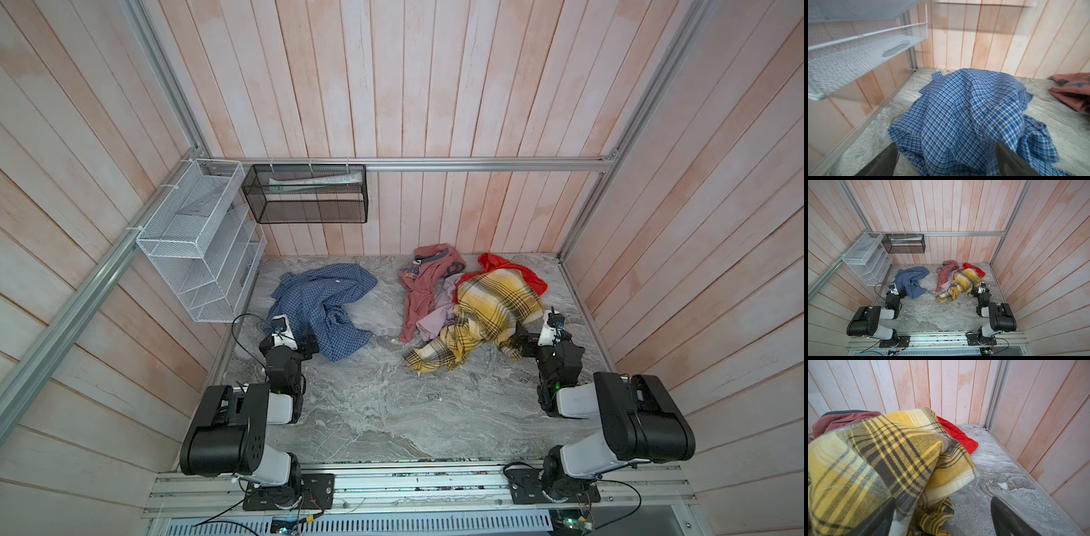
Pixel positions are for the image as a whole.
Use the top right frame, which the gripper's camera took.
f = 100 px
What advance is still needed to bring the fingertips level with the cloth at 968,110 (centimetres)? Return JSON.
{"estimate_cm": 5.5}
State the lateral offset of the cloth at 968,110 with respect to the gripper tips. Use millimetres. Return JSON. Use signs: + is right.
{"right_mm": 34}
